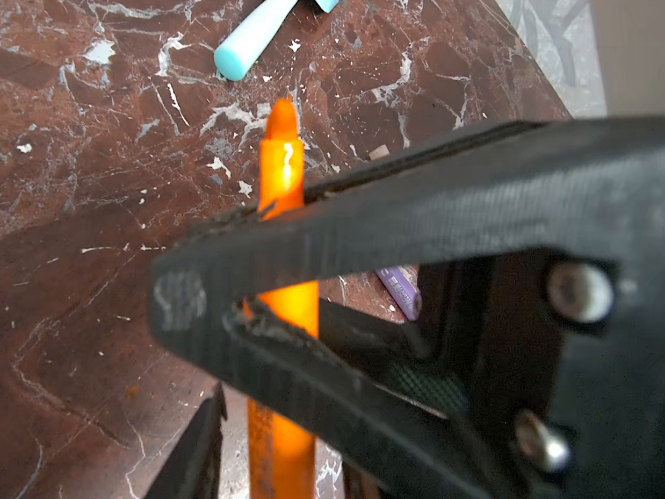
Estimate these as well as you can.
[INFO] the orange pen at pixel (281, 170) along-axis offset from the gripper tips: 0.7 centimeters
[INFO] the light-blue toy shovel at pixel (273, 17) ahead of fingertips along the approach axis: 25.6 centimeters
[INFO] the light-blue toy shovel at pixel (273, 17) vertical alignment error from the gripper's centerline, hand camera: 8.8 centimeters up
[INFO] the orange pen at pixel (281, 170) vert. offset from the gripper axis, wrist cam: 6.2 centimeters up
